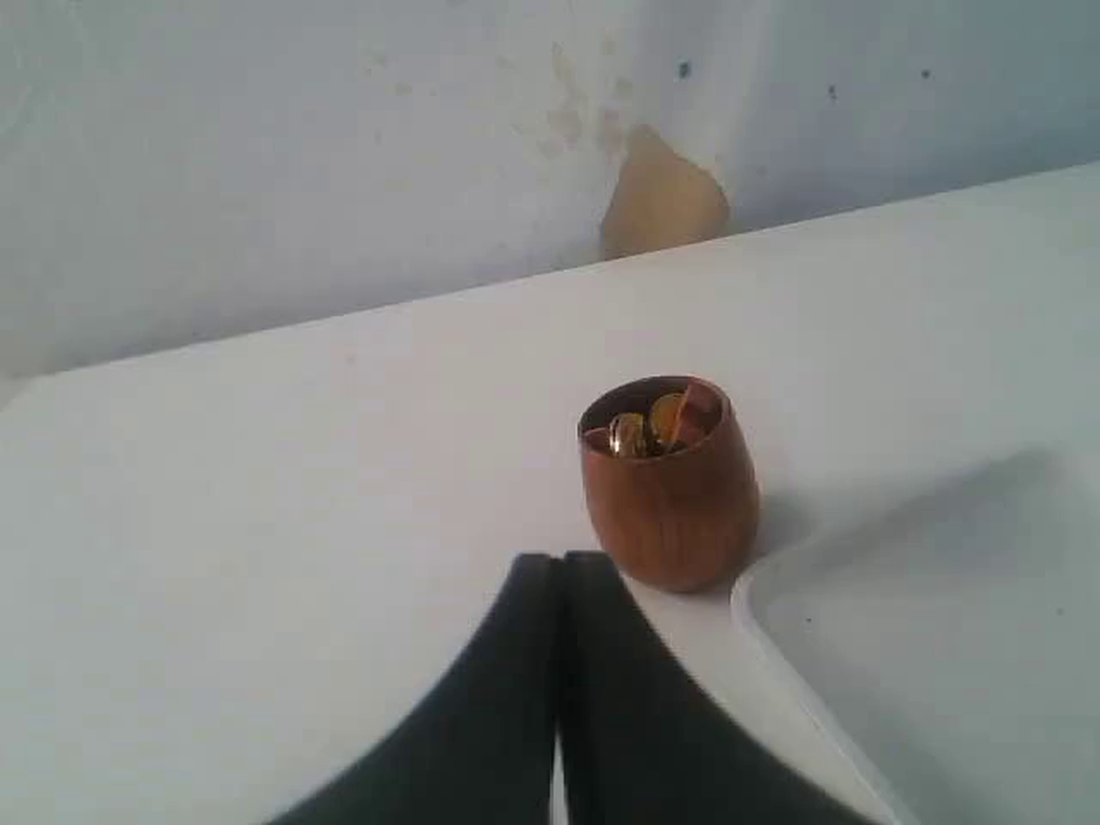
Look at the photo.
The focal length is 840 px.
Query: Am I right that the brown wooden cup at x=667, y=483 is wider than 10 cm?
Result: No
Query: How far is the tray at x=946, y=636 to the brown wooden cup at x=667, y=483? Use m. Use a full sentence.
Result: The distance separating the tray at x=946, y=636 and the brown wooden cup at x=667, y=483 is roughly 0.115 m.
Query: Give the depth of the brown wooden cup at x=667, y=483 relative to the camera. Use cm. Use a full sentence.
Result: Looking through the camera, the brown wooden cup at x=667, y=483 is about 33.4 cm away.
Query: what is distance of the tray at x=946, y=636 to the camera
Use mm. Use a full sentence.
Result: From the viewpoint of this photo, the tray at x=946, y=636 is 317 mm away.
